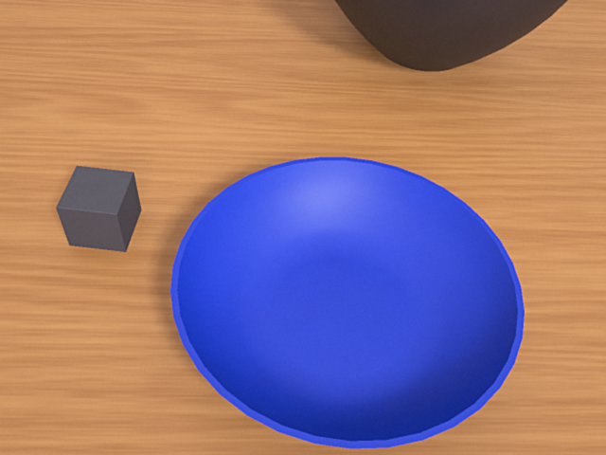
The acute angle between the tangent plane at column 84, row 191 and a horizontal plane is 0°.
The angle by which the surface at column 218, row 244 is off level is 48°.
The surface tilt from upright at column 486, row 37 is 29°.
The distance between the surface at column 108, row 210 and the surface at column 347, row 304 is 130 mm.
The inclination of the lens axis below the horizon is 49°.
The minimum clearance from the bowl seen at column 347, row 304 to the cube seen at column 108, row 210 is 39 mm.
